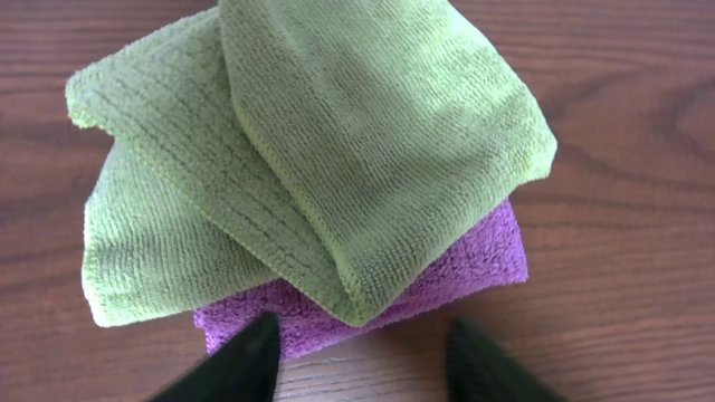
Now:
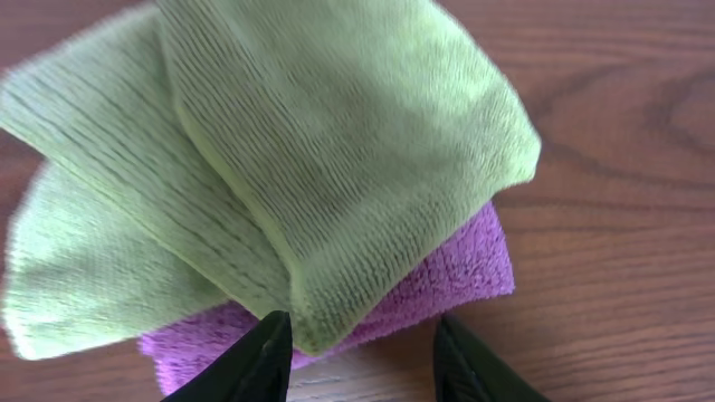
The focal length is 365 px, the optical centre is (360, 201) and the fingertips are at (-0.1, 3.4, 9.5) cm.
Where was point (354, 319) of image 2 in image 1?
[394, 293]
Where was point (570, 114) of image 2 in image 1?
[581, 118]
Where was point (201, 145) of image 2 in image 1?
[255, 140]
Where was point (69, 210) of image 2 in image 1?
[134, 195]
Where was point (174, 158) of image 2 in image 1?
[231, 150]
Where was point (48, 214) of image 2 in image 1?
[116, 199]
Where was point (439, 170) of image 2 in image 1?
[467, 165]
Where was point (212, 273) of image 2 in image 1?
[263, 253]
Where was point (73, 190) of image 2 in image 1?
[137, 178]
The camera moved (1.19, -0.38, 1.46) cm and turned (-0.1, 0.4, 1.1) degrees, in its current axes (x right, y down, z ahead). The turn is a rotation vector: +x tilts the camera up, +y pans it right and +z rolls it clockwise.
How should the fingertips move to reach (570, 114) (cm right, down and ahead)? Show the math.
In image 1: (581, 118)
Lens distortion: small
With the camera's turn undone = (581, 118) rotated by (0.1, -0.4, -1.1) degrees = (576, 113)
Disparity in x = 576 − 570 = 6 px, too small to triangulate
Depth by eye ≈ 20.4 cm
Right of the camera ≈ 11.9 cm
Down from the camera ≈ -4.9 cm
Offset = (right, down, depth) − fingertips = (11.9, -4.9, 20.4) − (-0.1, 3.4, 9.5) = (12.0, -8.3, 10.9) cm
Would the fingertips close on that exact spot? no
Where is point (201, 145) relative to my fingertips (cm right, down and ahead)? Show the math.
In image 1: (255, 140)
Lens distortion: small
With the camera's turn undone = (255, 140) rotated by (0.1, -0.4, -1.1) degrees = (251, 141)
Disparity in x = 251 − 201 = 50 px
Pixels from centre = 251 − 360 = -109 px
Depth = (focal length × move right − pixels from centre × move ahead) ÷ disparity = (365 × 1.19 − (-109) × 1.46) ÷ 50 = (434.35 − (-159.14)) ÷ 50 = 593.49 ÷ 50 = 11.9 cm
Right of the camera = (x − centre x) × depth ÷ focal length = (201 − 360) × 11.9 ÷ 365 = -5.2 cm
Down from the camera = (y − centre y) × depth ÷ focal length = (145 − 201) × 11.9 ÷ 365 = -1.8 cm
Offset = (right, down, depth) − fingertips = (-5.2, -1.8, 11.9) − (-0.1, 3.4, 9.5) = (-5.1, -5.2, 2.4) cm
Would the fingertips close on that exact spot? no
